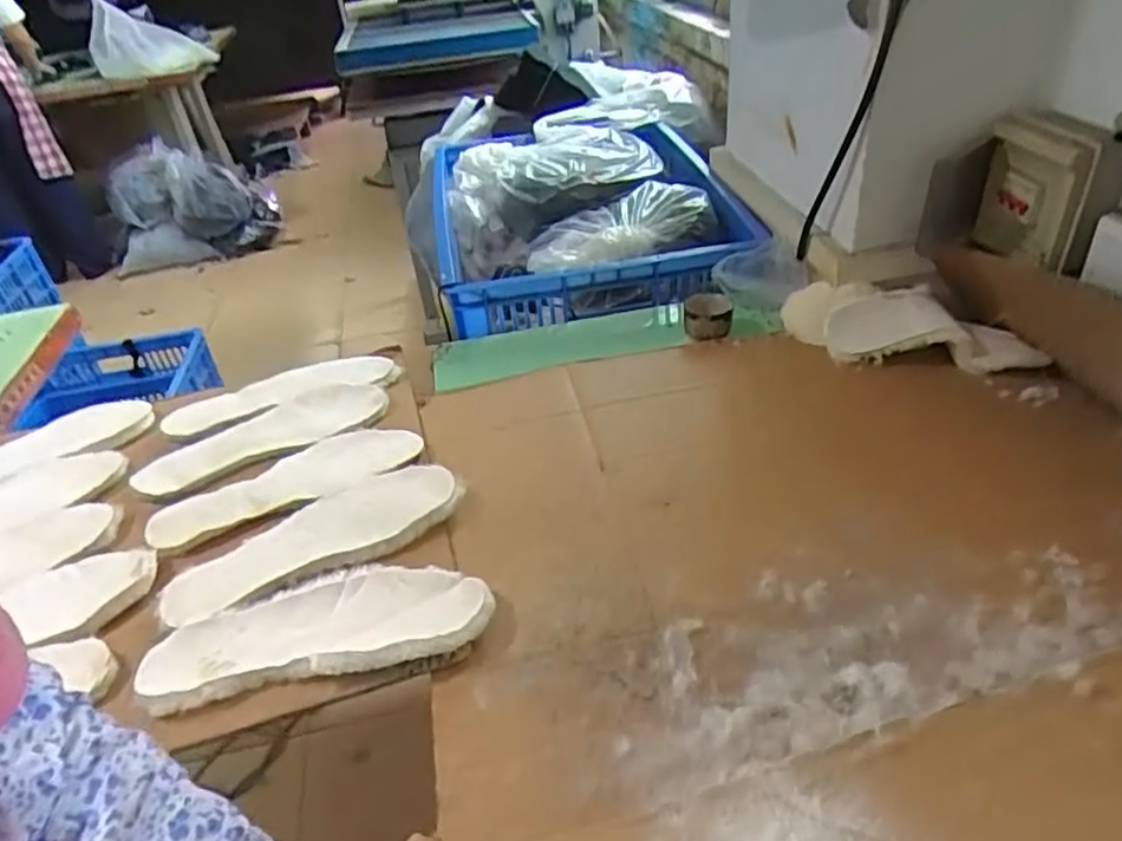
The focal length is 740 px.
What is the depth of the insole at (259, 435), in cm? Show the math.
Endpoints: (129, 485), (384, 391)
Actual span ≈ 31.5 cm
Span in the image = √((384 − 129)² + (485 − 391)²) = 272 px
Distance from the camera = focal length × actual span ÷ span in the image = 740 × 31.5 ÷ 272 = 85.7 cm
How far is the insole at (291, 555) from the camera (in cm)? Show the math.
Endpoints: (156, 611), (459, 481)
Actual span ≈ 31.5 cm
Span in the image = √((459 − 156)² + (611 − 481)²) = 330 px
Distance from the camera = focal length × actual span ÷ span in the image = 740 × 31.5 ÷ 330 = 70.6 cm
